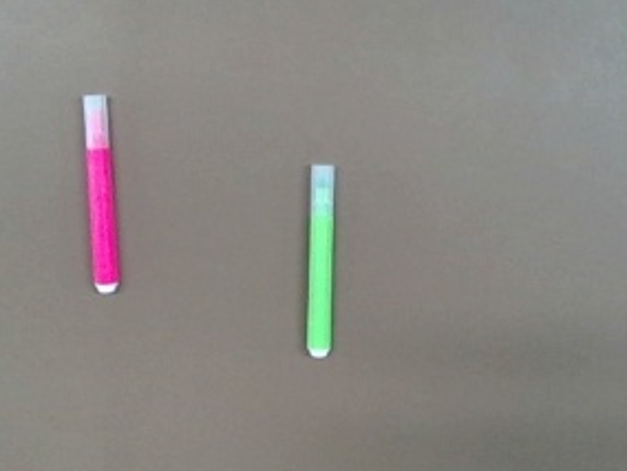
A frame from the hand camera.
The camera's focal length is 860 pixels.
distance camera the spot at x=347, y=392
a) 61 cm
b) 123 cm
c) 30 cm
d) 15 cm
a
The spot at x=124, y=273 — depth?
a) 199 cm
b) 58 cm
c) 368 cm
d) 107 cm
b
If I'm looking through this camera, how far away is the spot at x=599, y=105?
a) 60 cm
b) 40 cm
a
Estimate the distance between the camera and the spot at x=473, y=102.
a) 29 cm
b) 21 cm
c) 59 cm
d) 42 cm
c
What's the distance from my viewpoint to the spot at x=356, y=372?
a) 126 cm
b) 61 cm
b
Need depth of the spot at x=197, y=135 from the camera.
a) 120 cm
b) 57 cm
b
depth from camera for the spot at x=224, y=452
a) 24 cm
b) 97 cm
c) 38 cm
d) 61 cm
d
